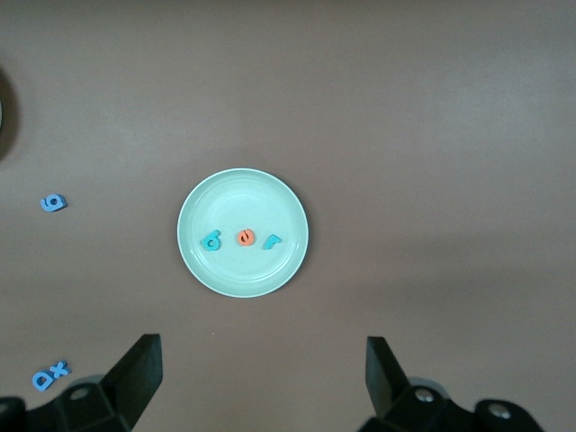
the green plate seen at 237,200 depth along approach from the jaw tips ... 0.388 meters
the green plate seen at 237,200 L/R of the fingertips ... left
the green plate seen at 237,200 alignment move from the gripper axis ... left: 0.068 meters / up: 0.042 meters
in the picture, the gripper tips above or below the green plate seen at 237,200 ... below
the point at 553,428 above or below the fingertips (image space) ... below
